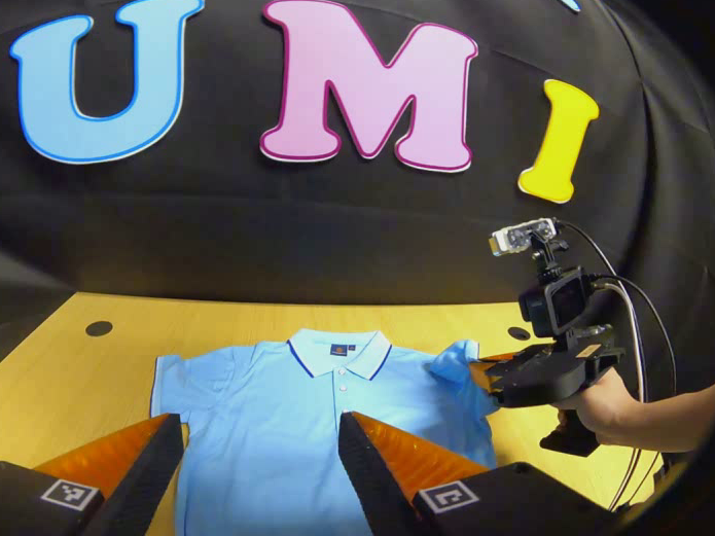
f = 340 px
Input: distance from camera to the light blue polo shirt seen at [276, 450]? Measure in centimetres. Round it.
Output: about 30 cm
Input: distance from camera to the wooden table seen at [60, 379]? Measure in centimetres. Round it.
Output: about 31 cm
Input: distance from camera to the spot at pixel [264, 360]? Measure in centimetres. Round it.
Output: about 45 cm
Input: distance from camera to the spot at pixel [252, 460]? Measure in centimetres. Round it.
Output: about 28 cm
